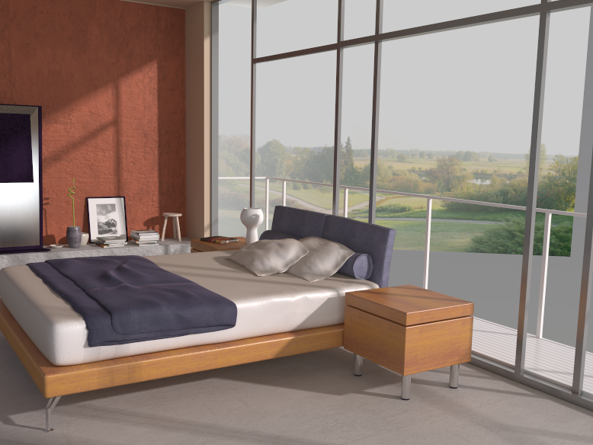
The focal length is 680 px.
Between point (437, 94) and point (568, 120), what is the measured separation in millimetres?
4739

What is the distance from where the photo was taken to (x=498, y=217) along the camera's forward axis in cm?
2437

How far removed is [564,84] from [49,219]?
20.3 meters

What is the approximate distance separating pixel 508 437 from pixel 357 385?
1068 mm

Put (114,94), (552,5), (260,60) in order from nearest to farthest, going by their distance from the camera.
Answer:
(552,5) < (260,60) < (114,94)

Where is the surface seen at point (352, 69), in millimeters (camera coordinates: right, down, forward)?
(2033, -5519, 24572)

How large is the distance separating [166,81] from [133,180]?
4.29 ft

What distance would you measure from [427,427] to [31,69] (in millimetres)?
6210

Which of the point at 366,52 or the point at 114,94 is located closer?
the point at 114,94

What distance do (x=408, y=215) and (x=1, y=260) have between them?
62.4 feet

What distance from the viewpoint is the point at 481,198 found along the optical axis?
24.4 m

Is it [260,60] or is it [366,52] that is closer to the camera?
[260,60]

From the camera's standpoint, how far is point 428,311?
4.02 m

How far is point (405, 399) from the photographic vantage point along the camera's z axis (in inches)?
160

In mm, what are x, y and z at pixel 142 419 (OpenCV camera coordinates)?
(-849, 1091, 3751)

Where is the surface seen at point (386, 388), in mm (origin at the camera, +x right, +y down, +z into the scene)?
(576, 1062, 4254)

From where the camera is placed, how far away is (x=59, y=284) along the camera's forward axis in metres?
4.44

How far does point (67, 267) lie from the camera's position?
4.93 metres

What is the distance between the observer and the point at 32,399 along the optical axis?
13.2 feet

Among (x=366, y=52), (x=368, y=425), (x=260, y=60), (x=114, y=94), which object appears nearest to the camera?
(x=368, y=425)

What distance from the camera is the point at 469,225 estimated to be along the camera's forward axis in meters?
24.6

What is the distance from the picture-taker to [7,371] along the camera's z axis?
451cm

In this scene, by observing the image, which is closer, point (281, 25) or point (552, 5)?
point (552, 5)
